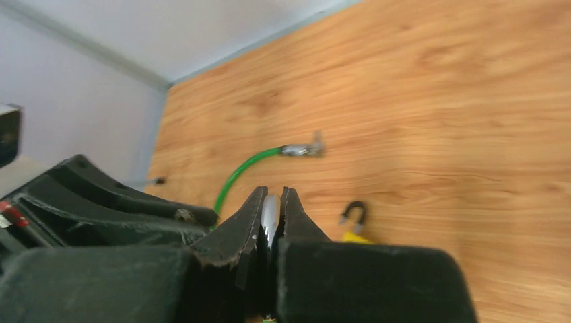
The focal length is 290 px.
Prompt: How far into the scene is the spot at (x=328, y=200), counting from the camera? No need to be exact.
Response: around 42 cm

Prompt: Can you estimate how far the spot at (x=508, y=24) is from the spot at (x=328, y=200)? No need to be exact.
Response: around 31 cm

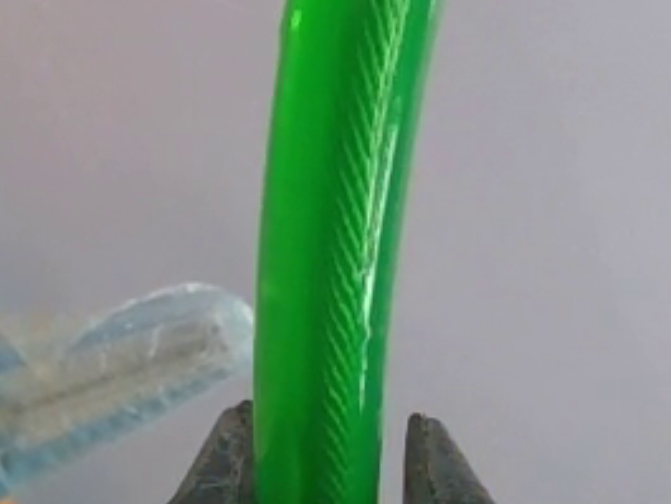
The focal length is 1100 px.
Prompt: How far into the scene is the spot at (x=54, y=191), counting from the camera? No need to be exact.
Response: around 74 cm

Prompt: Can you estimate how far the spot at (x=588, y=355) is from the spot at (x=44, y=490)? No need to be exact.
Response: around 39 cm

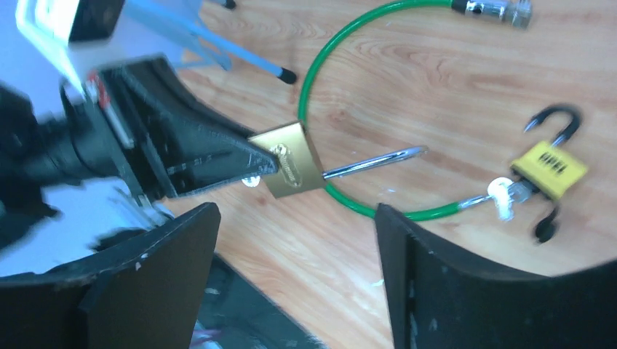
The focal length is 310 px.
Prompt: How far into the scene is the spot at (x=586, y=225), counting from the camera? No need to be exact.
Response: around 27 cm

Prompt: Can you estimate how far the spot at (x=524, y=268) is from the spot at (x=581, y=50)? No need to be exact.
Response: around 22 cm

